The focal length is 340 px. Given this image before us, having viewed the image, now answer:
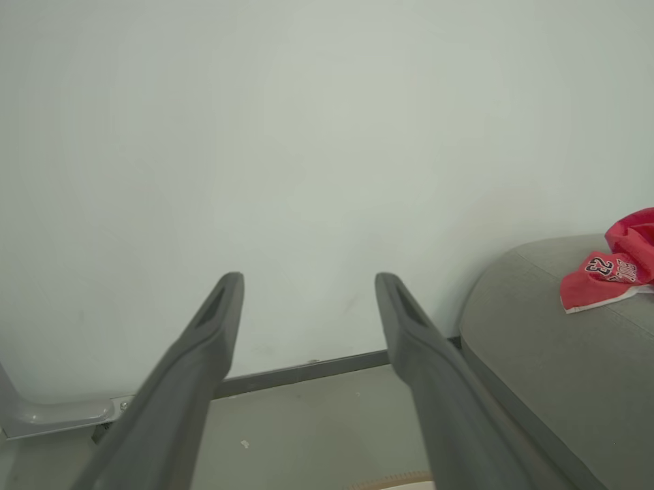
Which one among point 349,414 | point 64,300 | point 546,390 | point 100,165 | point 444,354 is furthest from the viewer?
point 349,414

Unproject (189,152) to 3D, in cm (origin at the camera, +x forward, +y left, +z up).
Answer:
(44.2, 18.6, 12.5)

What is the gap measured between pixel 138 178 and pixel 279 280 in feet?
0.905

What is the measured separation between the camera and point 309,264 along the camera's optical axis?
597 mm

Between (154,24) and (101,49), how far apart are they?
0.220ft

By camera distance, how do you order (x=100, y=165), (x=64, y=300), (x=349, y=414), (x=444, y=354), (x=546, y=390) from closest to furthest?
(x=444, y=354), (x=100, y=165), (x=64, y=300), (x=546, y=390), (x=349, y=414)

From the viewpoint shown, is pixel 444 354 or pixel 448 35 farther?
pixel 448 35

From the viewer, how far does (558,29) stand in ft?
1.727

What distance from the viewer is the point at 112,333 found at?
0.528 meters

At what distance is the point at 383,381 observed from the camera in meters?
0.755

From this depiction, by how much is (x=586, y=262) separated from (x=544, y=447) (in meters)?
0.350

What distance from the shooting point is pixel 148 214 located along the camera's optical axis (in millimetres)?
462

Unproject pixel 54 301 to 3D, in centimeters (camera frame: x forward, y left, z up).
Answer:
(47.1, 40.3, -8.4)

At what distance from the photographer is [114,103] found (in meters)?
0.386

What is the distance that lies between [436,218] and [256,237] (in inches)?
13.37

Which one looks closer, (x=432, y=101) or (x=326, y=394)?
(x=432, y=101)

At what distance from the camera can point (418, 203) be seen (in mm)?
609

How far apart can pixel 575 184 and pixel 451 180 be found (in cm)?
32.3

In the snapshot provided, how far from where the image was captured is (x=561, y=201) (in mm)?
727

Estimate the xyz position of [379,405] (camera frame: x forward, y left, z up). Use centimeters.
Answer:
(69.8, -10.7, -33.2)

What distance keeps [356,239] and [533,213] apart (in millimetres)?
404

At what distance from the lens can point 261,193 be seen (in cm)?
50.4
